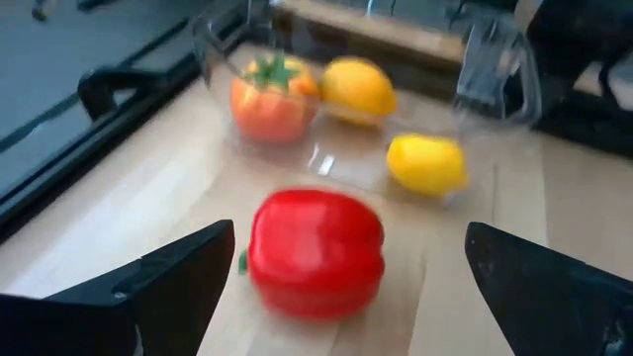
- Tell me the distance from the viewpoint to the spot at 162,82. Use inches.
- Around 12.6 inches.
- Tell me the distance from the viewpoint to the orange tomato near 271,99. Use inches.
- Around 10.2 inches.
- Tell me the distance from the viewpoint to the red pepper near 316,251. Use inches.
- Around 6.7 inches.
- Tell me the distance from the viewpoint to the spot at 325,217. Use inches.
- Around 7.0 inches.
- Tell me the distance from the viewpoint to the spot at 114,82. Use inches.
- Around 11.9 inches.
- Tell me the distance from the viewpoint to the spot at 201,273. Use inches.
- Around 3.4 inches.
